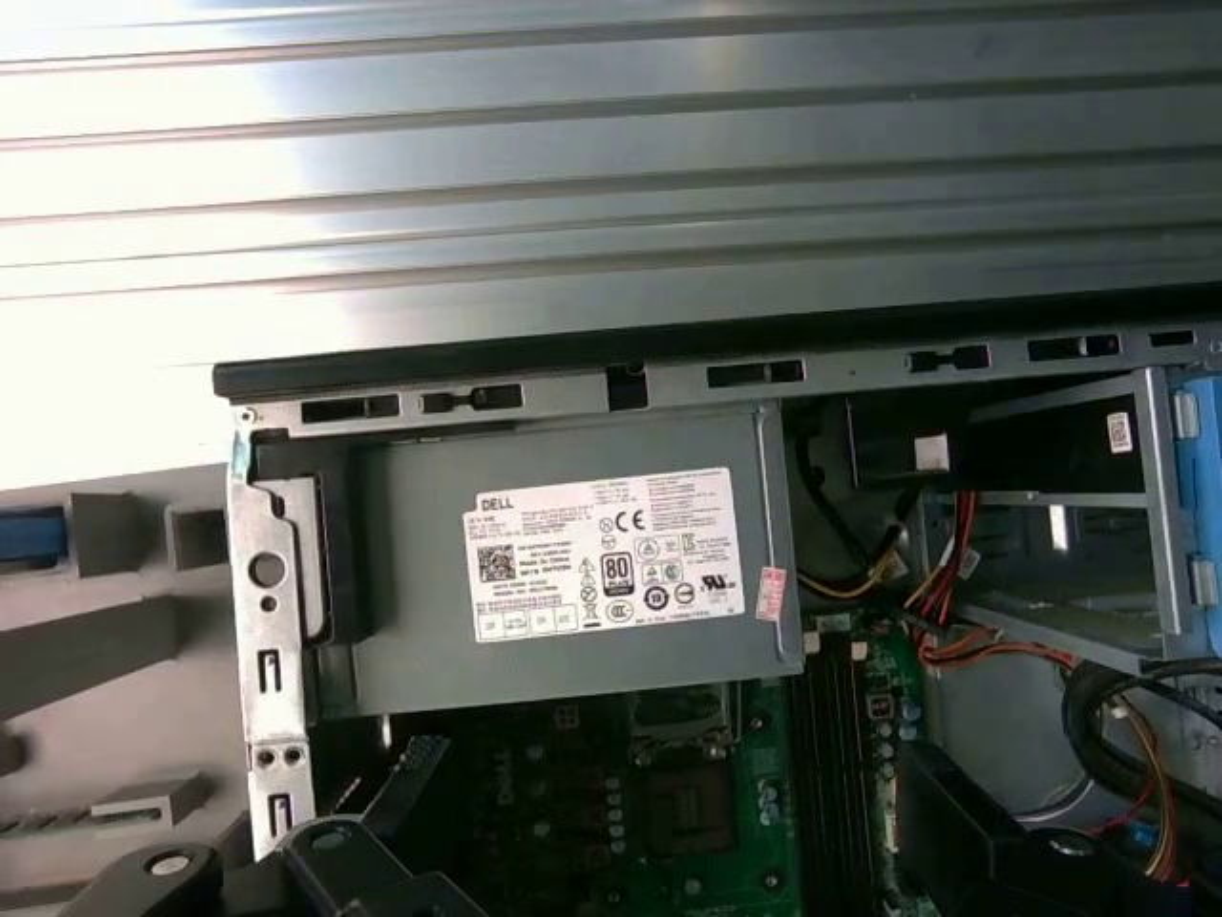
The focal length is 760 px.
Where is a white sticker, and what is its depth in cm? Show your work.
Location: (617, 553)
Opposite edges: (469, 570), (735, 541)
Apparent span = √((735 − 469)² + (570 − 541)²) = 268 px
Actual span ≈ 7.7 cm
Depth = focal length × actual span / apparent span = 760 × 7.7 / 268 = 21.8 cm
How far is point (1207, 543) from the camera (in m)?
0.22
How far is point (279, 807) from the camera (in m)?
0.20
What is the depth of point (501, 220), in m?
0.38
